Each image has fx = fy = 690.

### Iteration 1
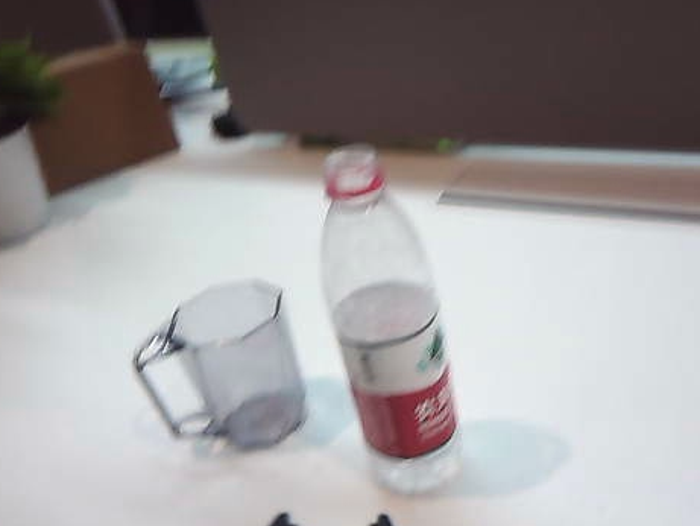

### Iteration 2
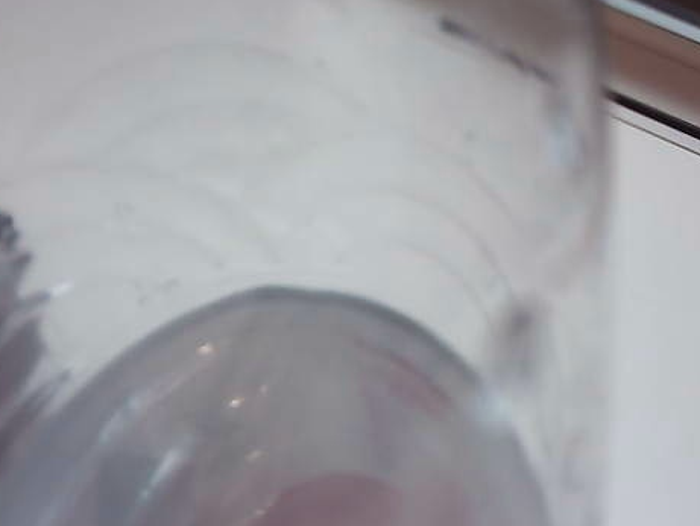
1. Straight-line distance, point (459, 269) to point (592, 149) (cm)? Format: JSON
{"result_cm": 13.3}
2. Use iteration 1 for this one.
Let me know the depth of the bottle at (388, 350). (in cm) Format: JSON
{"result_cm": 37.9}
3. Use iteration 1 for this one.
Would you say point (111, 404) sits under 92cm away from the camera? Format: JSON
{"result": true}
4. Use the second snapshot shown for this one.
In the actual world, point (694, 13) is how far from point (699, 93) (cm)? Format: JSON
{"result_cm": 8.9}
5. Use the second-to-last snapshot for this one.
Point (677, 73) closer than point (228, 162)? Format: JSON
{"result": true}
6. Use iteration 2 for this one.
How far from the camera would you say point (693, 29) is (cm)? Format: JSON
{"result_cm": 50.0}
